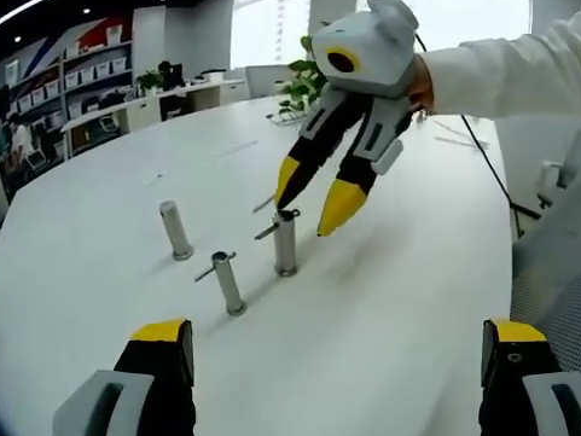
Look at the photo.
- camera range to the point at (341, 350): 7.1 in.
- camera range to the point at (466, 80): 6.7 in.
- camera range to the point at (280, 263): 9.7 in.
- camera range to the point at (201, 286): 9.4 in.
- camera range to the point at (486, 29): 49.2 in.
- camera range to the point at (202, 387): 6.1 in.
